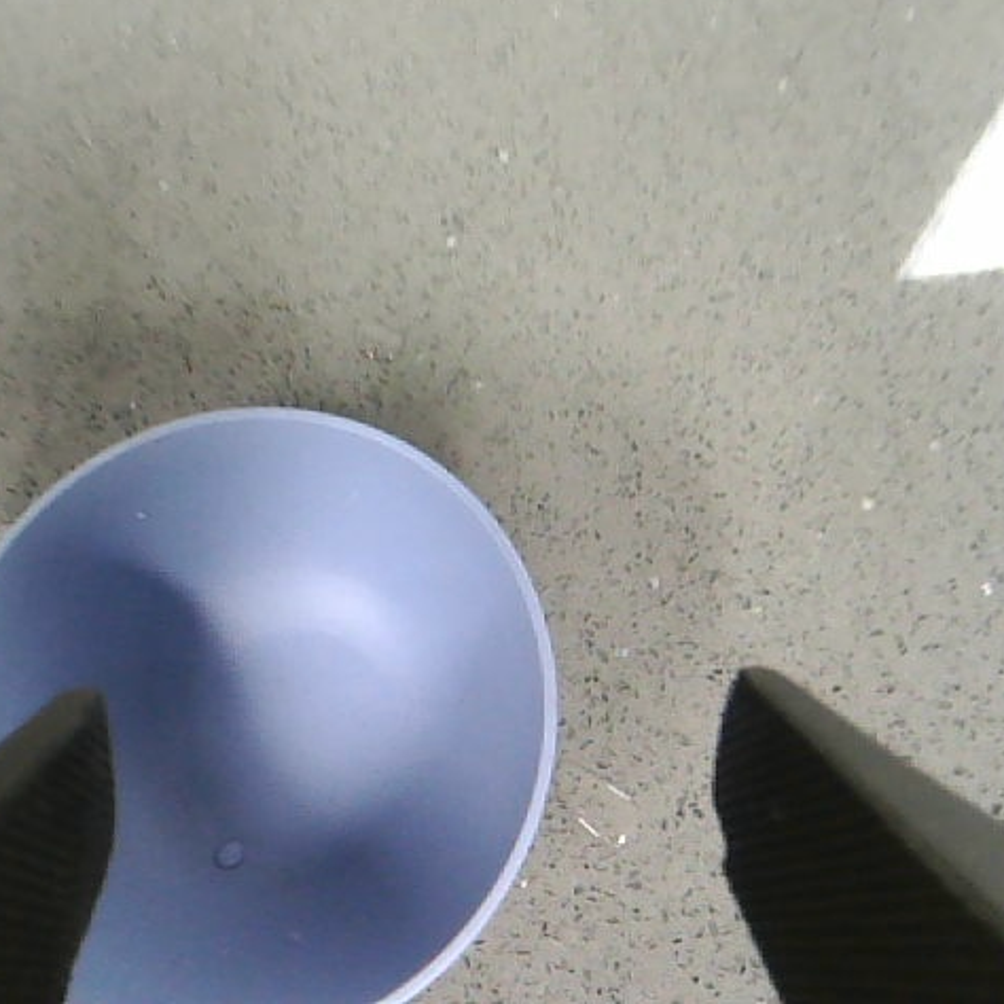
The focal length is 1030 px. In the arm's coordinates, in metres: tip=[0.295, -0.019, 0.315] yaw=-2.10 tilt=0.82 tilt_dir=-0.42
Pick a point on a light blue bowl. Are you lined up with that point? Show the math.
Light blue bowl: pixel (297, 611)
Spot straight below the gripper: (491, 861)
Offset right in the picture ≈ -0.057 m
Offset up in the picture ≈ 0.078 m
Picture right, in the arm's axes = (cos(yaw), sin(yaw)) = (cos(-2.10), sin(-2.10)) = (-0.505, -0.863)
Picture up, in the arm's axes = (-sin(yaw), cos(yaw)) = (0.863, -0.505)
Move = offset right * picture right + offset up * picture up = -0.057 * (-0.505, -0.863) + 0.078 * (0.863, -0.505) = (0.096, 0.010) m
Target = tip + move = (0.295, -0.019) + (0.096, 0.010) = (0.391, -0.009) m
Length of the move = sqrt(0.096^2 + 0.010^2) = 0.097 m
Lined up (within 0.02 m)? 0.097 >= 0.02, so no
